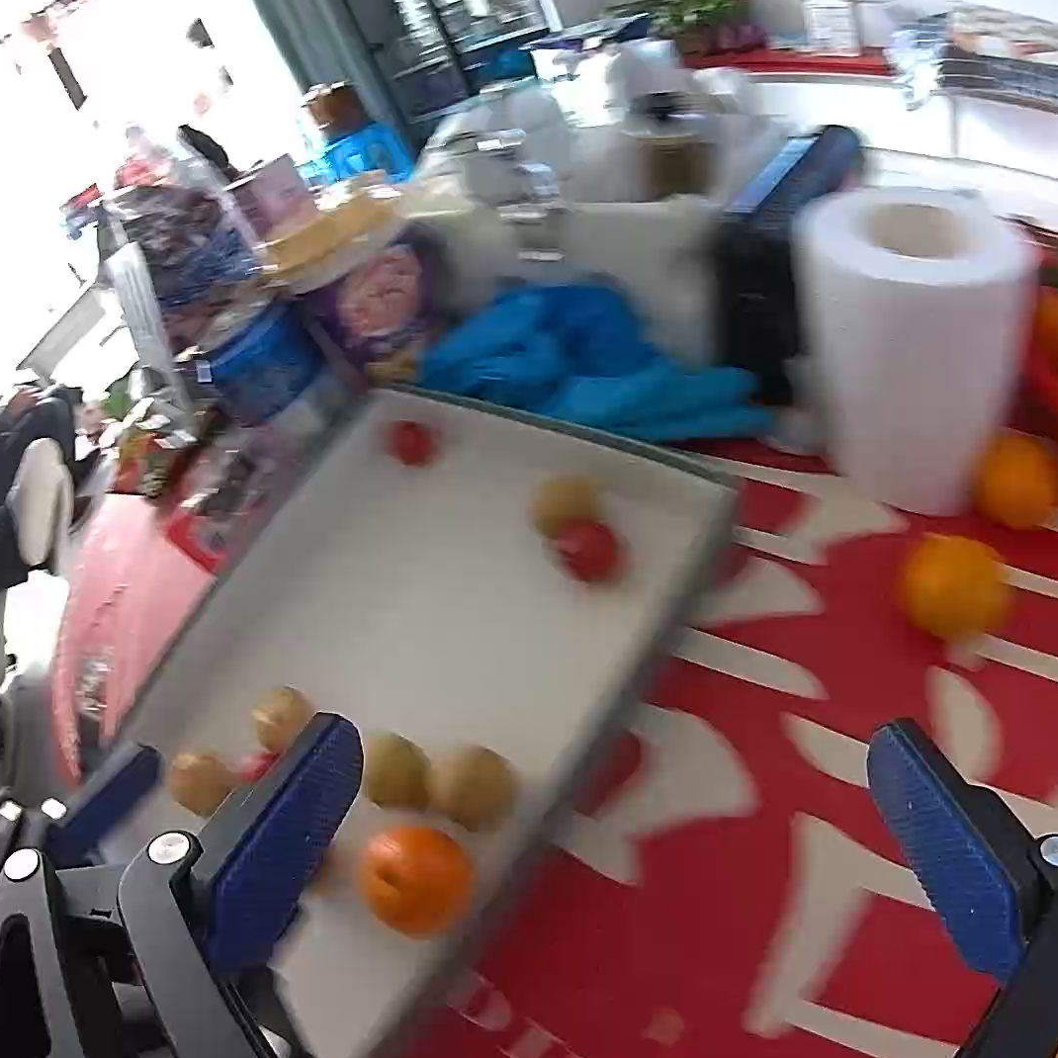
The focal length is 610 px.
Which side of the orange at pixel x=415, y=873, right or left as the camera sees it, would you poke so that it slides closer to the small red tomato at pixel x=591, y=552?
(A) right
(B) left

(B)

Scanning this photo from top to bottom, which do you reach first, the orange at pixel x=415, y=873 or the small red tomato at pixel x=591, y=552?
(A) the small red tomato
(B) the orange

(A)

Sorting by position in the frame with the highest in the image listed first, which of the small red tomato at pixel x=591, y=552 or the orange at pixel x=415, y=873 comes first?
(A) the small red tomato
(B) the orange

(A)

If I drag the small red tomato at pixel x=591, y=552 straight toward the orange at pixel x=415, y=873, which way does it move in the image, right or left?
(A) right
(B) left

(B)

